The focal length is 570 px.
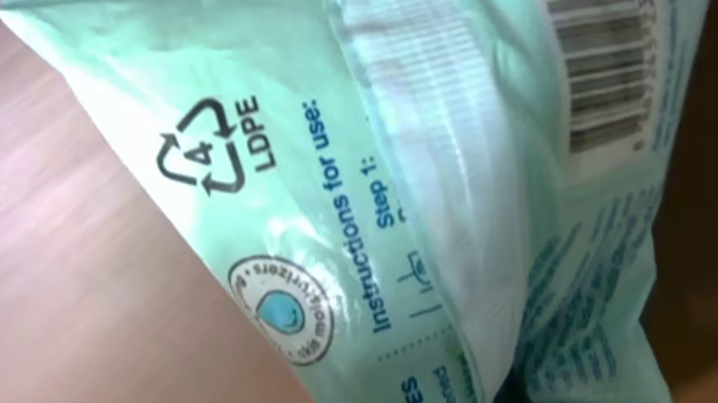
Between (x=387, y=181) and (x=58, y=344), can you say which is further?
(x=58, y=344)

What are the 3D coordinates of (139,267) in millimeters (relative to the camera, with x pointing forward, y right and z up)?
(102, -37, -11)

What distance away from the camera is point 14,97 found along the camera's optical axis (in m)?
0.09

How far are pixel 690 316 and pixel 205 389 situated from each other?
0.10 m

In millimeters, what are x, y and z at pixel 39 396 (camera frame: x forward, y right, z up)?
(113, -60, -37)

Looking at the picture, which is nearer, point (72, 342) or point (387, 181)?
point (387, 181)

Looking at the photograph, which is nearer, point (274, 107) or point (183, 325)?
point (274, 107)

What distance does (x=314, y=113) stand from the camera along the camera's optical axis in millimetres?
64

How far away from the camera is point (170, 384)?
0.366ft

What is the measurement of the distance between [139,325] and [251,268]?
0.174 feet

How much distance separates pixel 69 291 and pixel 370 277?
2.60 inches

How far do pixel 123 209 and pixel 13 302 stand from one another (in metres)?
0.03

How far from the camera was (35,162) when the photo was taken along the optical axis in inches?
3.76

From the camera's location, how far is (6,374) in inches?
4.36

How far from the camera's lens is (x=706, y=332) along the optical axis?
10.8cm

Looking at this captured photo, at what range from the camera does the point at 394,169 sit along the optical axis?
64 millimetres

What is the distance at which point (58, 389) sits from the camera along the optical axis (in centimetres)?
11.2
